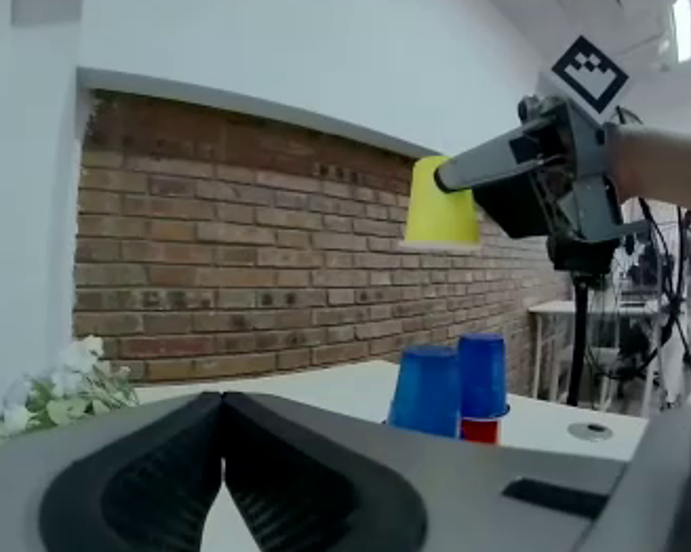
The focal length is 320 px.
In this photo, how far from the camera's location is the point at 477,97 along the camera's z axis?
1523mm

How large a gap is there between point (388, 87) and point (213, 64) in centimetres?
64.6

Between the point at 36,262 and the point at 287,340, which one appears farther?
the point at 287,340

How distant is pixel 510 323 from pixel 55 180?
220.9cm

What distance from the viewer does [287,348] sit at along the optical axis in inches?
36.17

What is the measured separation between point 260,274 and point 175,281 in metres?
0.239

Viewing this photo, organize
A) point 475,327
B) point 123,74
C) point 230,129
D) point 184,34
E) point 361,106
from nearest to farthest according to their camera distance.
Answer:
point 123,74
point 184,34
point 230,129
point 361,106
point 475,327

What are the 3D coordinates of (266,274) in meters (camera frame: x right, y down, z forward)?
(-0.214, -0.001, 0.874)

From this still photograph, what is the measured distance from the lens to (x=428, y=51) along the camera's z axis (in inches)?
49.74

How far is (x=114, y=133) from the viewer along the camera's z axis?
1.919 ft

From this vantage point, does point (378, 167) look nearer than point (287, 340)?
No

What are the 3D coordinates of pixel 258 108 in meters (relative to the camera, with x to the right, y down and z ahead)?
(-0.208, -0.449, 0.761)

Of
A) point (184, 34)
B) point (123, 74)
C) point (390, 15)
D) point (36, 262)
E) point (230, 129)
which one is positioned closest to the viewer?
point (36, 262)

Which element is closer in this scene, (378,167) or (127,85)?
(127,85)

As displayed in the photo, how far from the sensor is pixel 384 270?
1.201 meters

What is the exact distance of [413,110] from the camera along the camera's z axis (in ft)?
3.720

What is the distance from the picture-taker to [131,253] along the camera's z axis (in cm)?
62.4

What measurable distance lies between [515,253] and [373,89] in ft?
4.843

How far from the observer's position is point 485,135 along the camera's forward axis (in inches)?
60.41

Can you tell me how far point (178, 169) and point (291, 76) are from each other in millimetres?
407

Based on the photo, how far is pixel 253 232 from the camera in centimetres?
84.8

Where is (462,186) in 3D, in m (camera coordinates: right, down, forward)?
(0.098, -0.070, 0.268)

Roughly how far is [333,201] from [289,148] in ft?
0.740
